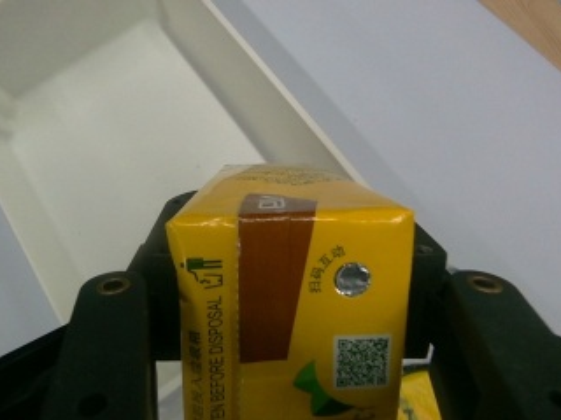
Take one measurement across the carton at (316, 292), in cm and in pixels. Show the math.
Physical size ~ 4.2 cm
Edges: (181, 292), (407, 292)
Size in pixels = 407 - 181 = 226 px
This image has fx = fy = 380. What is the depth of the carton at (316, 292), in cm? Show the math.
Distance = focal length * physical size / size in pixels = 380 * 4.2 / 226 = 7.1 cm
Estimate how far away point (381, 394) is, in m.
0.074
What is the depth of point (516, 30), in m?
0.320
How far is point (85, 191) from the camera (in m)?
0.312
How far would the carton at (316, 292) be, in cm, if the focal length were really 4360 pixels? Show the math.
Distance = focal length * physical size / size in pixels = 4360 * 4.2 / 226 = 81.0 cm
